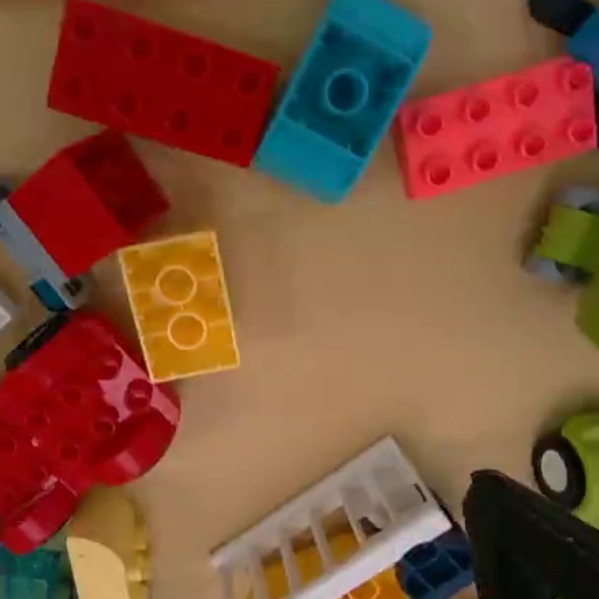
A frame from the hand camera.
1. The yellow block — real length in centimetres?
4.9
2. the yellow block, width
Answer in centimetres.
3.3
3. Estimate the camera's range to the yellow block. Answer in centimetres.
17.9
